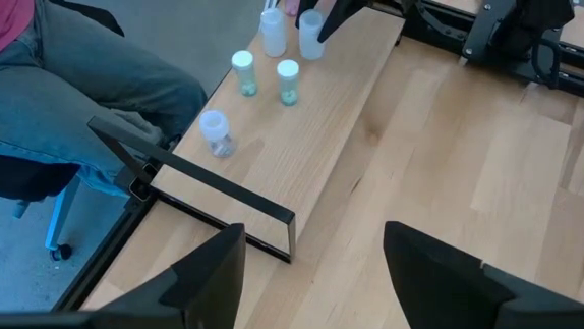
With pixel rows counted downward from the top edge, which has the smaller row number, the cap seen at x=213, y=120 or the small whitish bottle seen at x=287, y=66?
the small whitish bottle

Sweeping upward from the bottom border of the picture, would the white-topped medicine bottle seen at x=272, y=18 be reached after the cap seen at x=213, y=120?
yes

